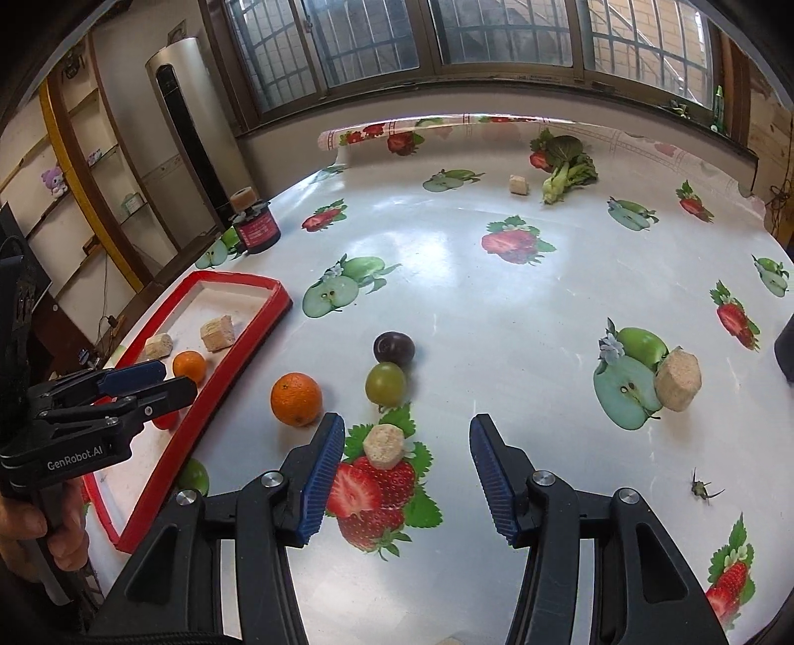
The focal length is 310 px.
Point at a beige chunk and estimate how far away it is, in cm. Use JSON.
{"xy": [382, 446], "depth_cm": 16.2}
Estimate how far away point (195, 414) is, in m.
0.194
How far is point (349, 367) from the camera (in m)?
0.224
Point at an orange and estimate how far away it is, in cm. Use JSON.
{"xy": [296, 399], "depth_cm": 18.3}
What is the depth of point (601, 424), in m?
0.158
